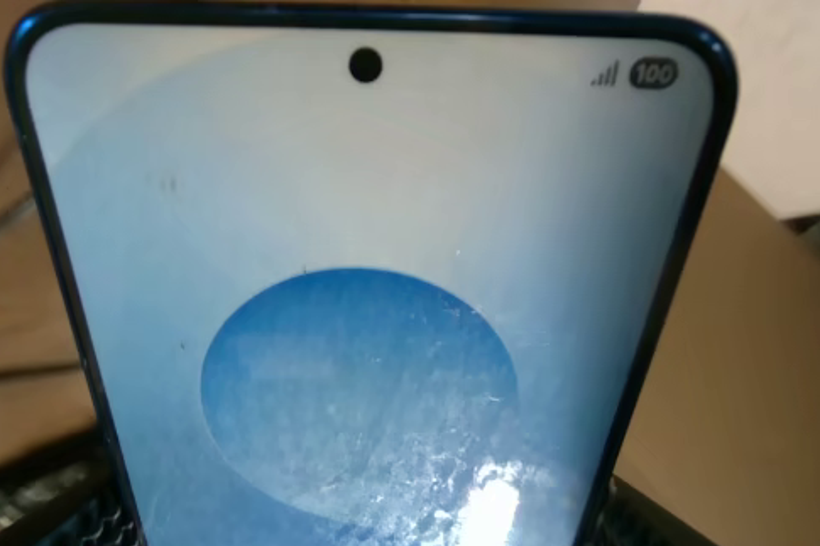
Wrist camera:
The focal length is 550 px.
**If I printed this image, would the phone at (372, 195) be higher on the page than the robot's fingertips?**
Yes.

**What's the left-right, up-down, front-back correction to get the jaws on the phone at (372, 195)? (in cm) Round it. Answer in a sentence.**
Relative to the gripper's fingertips, the phone at (372, 195) is positioned 0 centimeters to the right, 6 centimeters up and 1 centimeter back.

